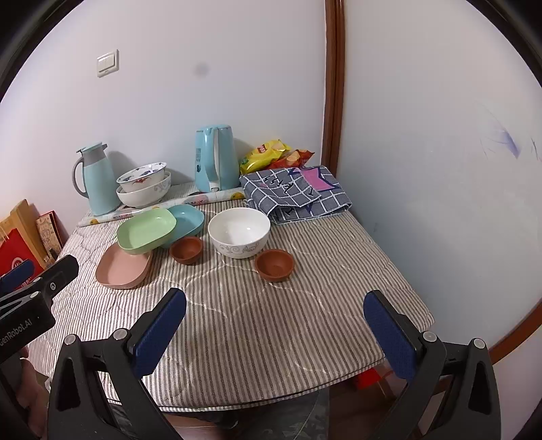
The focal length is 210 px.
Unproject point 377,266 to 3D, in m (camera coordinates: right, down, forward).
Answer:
(0.213, 0.075, 0.394)

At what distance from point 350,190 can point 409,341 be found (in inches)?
28.45

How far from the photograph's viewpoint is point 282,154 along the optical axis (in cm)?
63.3

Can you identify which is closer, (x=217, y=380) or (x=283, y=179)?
(x=217, y=380)

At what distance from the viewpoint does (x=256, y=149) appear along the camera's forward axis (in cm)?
67.0

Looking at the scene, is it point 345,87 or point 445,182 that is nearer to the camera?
point 445,182

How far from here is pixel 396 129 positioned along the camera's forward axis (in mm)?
435

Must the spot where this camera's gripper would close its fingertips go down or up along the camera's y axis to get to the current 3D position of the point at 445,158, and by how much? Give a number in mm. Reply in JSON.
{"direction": "up", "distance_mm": 190}

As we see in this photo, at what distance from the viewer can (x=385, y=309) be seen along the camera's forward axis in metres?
0.084

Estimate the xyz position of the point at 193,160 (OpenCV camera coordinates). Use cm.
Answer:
(-29.2, -24.9, 67.5)

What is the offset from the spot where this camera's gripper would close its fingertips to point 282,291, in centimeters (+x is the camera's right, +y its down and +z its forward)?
(1.2, 6.9, 22.0)

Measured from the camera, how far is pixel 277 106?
2.112ft

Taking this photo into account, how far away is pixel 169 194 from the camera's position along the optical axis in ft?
2.066

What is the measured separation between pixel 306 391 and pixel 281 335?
9.5cm

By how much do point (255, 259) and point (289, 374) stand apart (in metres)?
0.205

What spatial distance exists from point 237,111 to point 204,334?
66.0 cm

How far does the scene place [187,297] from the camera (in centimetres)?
32.8

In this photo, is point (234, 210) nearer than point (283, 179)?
Yes

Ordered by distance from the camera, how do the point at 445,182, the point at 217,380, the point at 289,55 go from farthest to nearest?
the point at 289,55
the point at 445,182
the point at 217,380

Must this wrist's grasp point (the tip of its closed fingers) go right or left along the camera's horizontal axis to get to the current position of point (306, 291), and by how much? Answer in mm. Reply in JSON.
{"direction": "right", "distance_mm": 53}

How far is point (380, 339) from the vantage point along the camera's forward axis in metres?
0.083

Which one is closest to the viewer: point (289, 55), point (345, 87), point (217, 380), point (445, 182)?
point (217, 380)

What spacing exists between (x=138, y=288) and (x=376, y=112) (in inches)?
29.09

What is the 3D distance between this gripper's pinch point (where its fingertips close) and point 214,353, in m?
0.210

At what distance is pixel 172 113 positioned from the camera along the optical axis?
55.6 centimetres

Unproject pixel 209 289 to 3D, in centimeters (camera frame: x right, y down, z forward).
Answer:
(-11.6, 10.4, 34.6)

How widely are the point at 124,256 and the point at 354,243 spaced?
0.534 m
